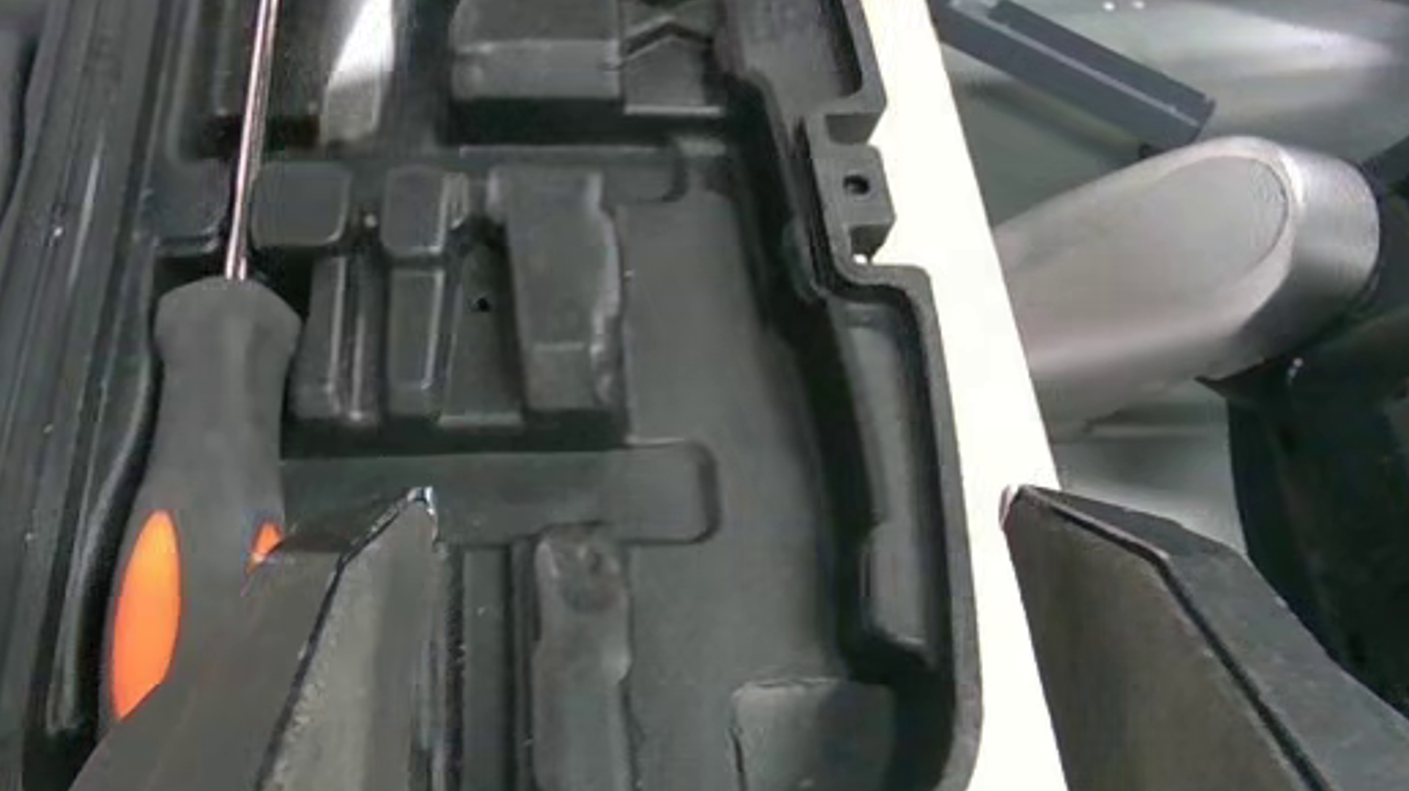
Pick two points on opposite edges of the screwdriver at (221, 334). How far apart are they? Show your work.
Physical size ≈ 2.2 cm
Opposite edges: (157, 325), (292, 346)
Apparent size = √((292 - 157)² + (346 - 325)²) = 137 px
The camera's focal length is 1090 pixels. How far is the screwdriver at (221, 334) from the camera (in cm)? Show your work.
Depth = focal length × physical size / apparent size = 1090 × 2.2 / 137 = 17.5 cm
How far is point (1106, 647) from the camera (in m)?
0.08
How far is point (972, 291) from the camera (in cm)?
22.3
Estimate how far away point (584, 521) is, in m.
0.19
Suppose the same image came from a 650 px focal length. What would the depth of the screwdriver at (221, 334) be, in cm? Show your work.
Depth = focal length × physical size / apparent size = 650 × 2.2 / 137 = 10.4 cm
